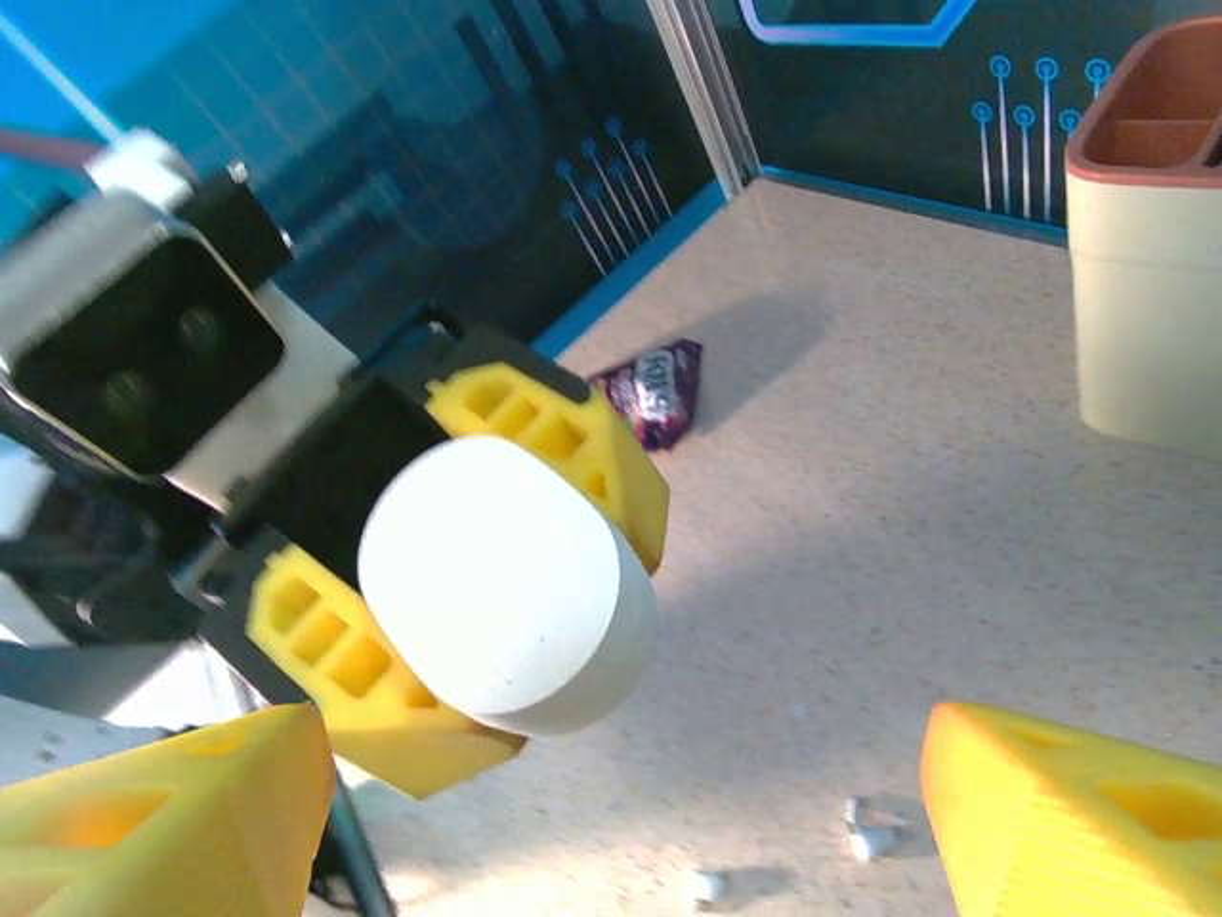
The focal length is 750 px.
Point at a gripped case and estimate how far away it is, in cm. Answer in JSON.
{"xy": [501, 583], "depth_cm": 12.3}
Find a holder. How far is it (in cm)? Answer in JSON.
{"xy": [1146, 287], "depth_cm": 37.7}
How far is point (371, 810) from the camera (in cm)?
55.6
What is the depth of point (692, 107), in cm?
83.7
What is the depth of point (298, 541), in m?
0.173
